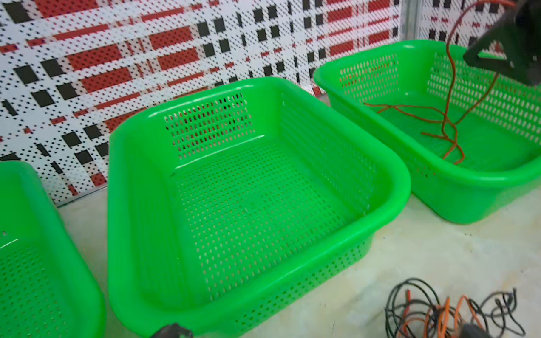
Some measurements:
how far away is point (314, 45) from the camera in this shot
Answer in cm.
roughly 65.6 centimetres

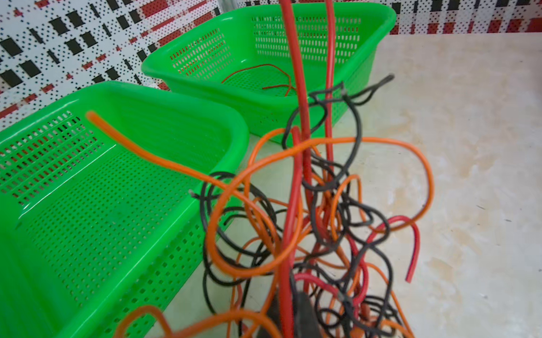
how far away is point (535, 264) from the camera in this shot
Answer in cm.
roughly 18.0 centimetres

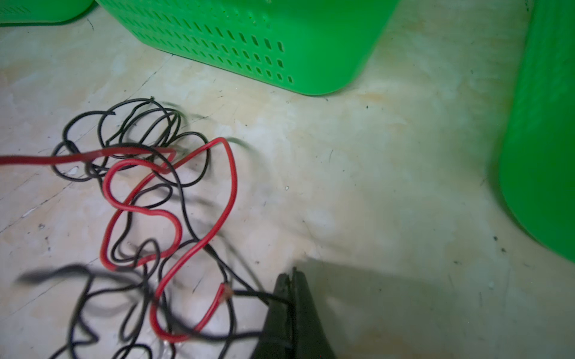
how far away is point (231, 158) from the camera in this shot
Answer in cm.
roughly 12.5 centimetres

